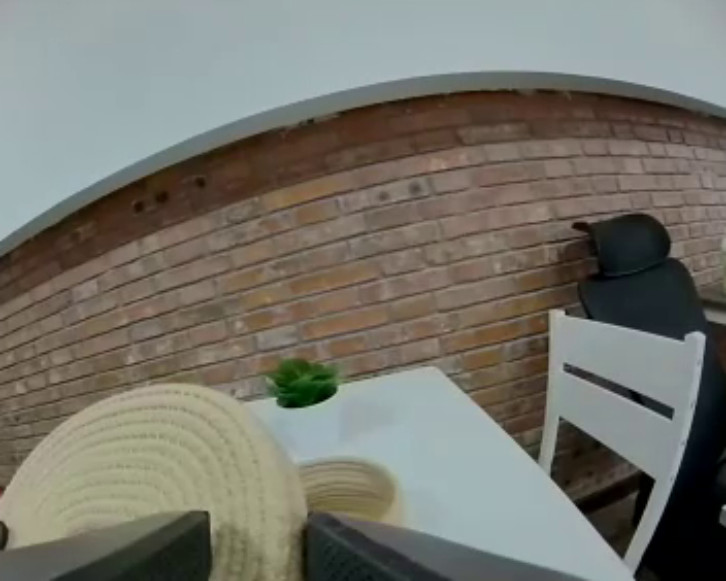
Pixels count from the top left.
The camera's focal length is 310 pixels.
<question>Which is closest to the camera between the point at (529, 351) and the point at (312, 489)?</question>
<answer>Of the point at (529, 351) and the point at (312, 489), the shallower in depth is the point at (312, 489).</answer>
<question>What depth would a depth sensor at the camera report for the point at (157, 272)? Roughly is fine.</question>
<answer>Looking through the camera, the point at (157, 272) is about 30 inches away.</answer>
<question>How far from the camera would you say the point at (407, 163) is? Roughly is fine.</question>
<answer>The camera is separated from the point at (407, 163) by 34 inches.</answer>
<question>What's the straight distance from the point at (289, 231) over to the point at (407, 163)? Roughly is fine.</question>
<answer>The point at (289, 231) and the point at (407, 163) sit about 14 inches from each other.</answer>
<question>Estimate depth: the point at (289, 231). Roughly is fine.</question>
<answer>In camera coordinates, the point at (289, 231) has a depth of 32 inches.</answer>
<question>Work out how far the point at (430, 408) is from the camera's viewpoint. Roughly is fine.</question>
<answer>Along the camera's viewing axis, the point at (430, 408) is 23 inches out.</answer>
